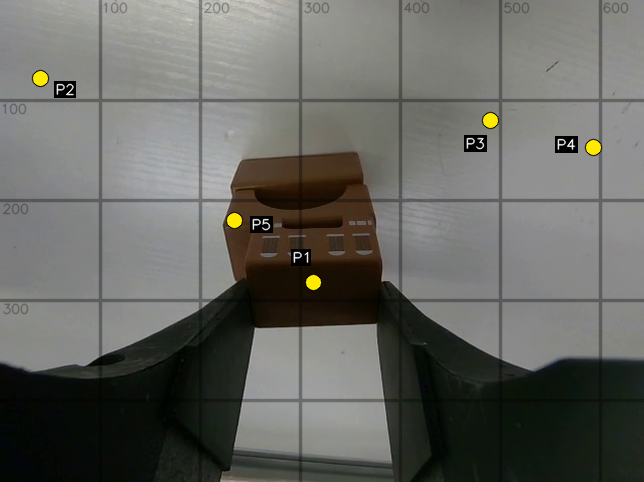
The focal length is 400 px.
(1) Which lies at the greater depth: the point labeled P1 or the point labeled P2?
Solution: the point labeled P2
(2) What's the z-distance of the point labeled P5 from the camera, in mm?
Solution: 156mm
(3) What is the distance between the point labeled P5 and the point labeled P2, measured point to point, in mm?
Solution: 114mm
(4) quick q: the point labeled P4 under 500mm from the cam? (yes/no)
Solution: yes
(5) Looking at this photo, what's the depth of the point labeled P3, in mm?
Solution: 193mm
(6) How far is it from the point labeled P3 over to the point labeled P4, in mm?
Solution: 59mm
